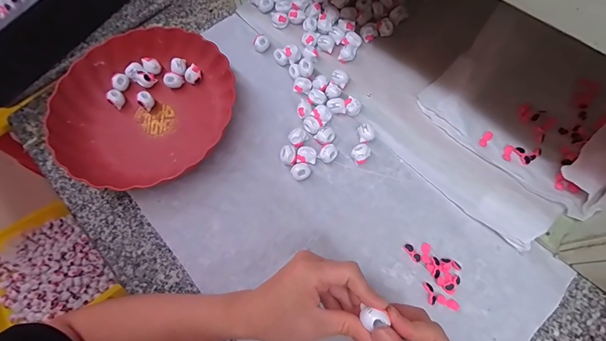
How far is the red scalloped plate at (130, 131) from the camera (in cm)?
42.8
